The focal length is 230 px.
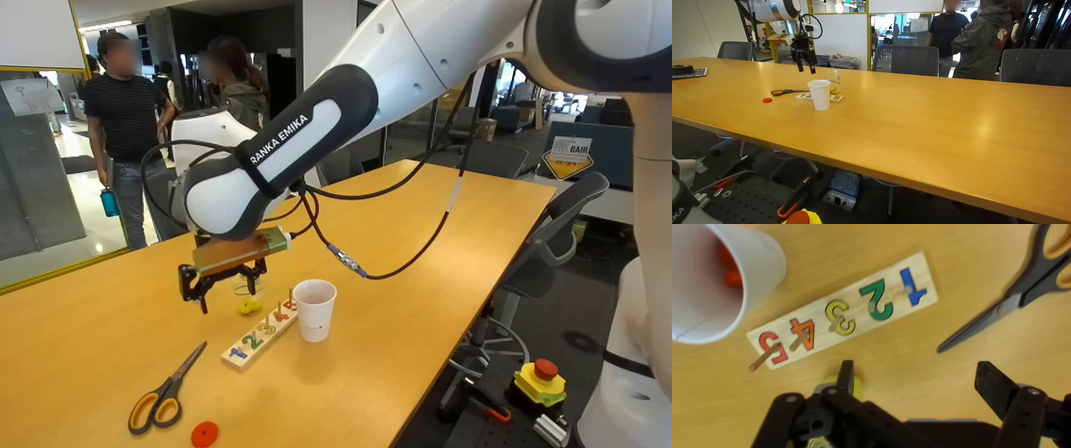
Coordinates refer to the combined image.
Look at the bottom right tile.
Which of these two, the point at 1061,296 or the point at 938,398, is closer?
the point at 1061,296

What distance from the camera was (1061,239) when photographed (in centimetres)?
22.3

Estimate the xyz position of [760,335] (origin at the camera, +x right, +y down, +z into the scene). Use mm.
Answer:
(-130, -2, 265)

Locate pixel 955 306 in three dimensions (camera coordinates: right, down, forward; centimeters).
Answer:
(9.4, -3.4, 25.6)

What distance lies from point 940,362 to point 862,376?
101 millimetres

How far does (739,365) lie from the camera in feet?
0.971

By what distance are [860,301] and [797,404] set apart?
0.160 metres

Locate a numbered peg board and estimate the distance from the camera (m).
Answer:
(856, 308), 0.249 m

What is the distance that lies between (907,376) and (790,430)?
0.222m

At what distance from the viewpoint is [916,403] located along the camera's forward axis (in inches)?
12.31

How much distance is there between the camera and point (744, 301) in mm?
148

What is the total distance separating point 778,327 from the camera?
10.27 inches

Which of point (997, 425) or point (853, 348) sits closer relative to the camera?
point (853, 348)

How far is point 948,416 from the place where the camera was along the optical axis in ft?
1.049

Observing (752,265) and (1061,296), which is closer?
(752,265)

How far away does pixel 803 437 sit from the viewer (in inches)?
4.30

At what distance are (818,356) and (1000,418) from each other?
0.695ft

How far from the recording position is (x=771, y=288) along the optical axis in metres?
0.212
